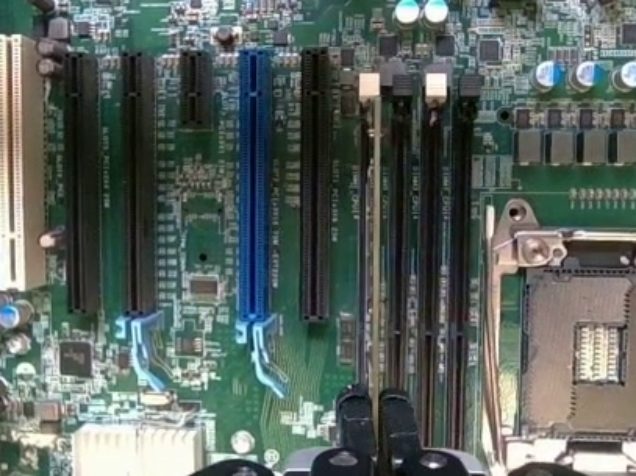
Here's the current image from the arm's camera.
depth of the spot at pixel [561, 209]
It's about 204 millimeters away.
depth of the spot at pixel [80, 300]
It's about 212 millimeters away.
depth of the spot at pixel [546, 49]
It's about 202 millimeters away.
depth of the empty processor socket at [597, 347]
It's about 205 millimeters away.
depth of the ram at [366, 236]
It's about 209 millimeters away.
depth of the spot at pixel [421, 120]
It's about 203 millimeters away.
